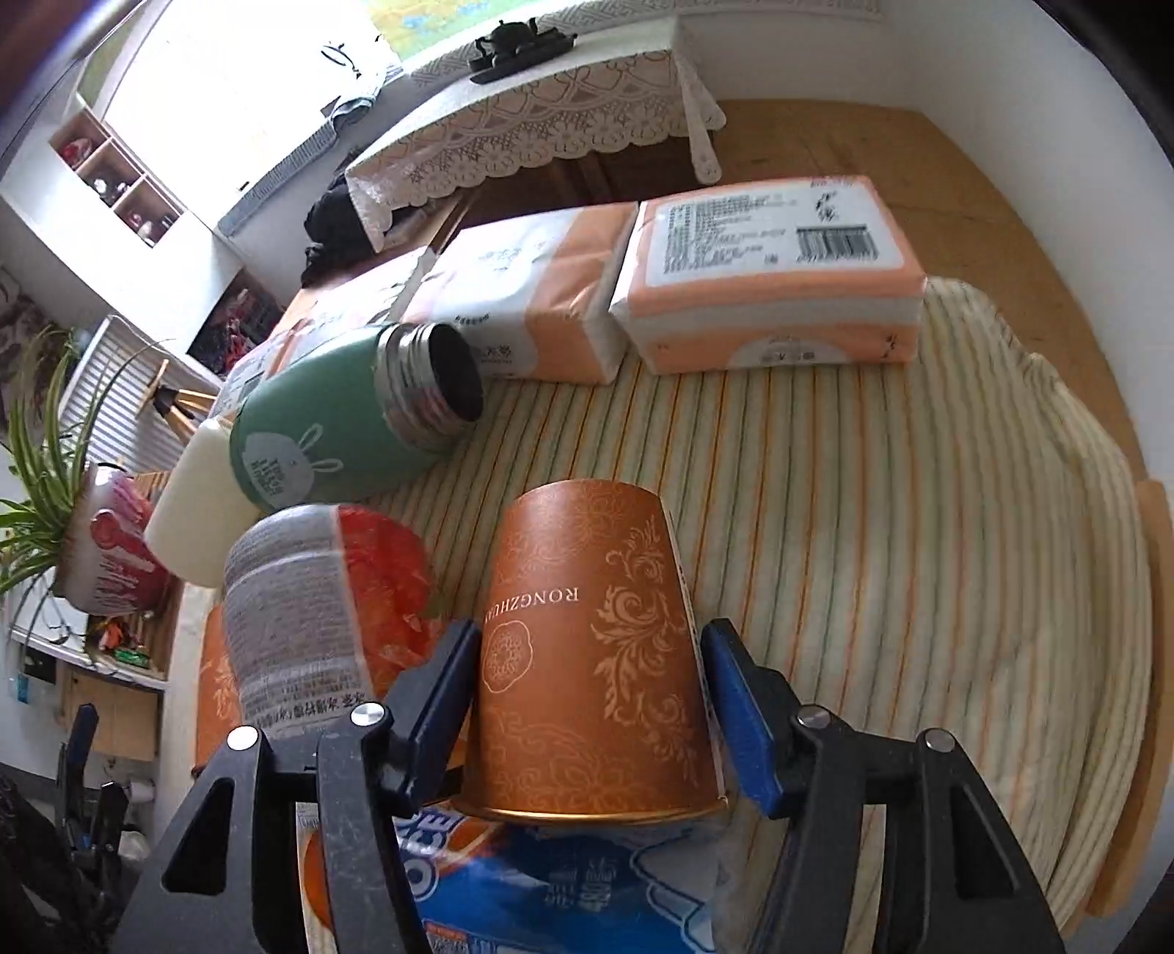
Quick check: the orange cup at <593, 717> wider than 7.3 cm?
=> no
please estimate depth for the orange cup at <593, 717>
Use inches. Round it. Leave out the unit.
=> 3
